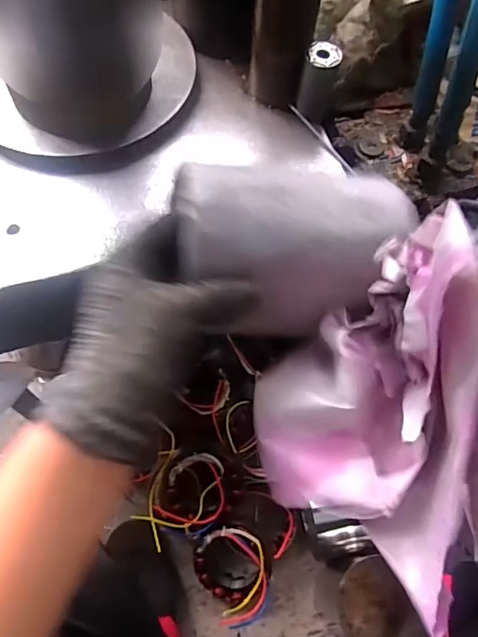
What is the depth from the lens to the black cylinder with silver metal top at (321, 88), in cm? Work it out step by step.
Opposite edges: (329, 41), (309, 122)
Real size parallel to the image plane ≈ 9.0 cm
Size in pixels = √((329 − 309)² + (122 − 41)²) = 83 px
Focal length ≈ 490 px
Depth = focal length × real size / size in pixels = 490 × 9.0 / 83 = 53.1 cm
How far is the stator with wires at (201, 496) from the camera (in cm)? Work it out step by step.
Opposite edges: (221, 461), (157, 552)
Real size parallel to the image plane ≈ 15.6 cm
Size in pixels = √((221 − 157)² + (552 − 461)²) = 111 px
Depth = focal length × real size / size in pixels = 490 × 15.6 / 111 = 68.9 cm
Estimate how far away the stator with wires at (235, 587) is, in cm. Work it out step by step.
Opposite edges: (234, 525), (234, 628)
Real size parallel to the image plane ≈ 15.0 cm
Size in pixels = 628 − 525 = 103 px
Depth = focal length × real size / size in pixels = 490 × 15.0 / 103 = 71.4 cm
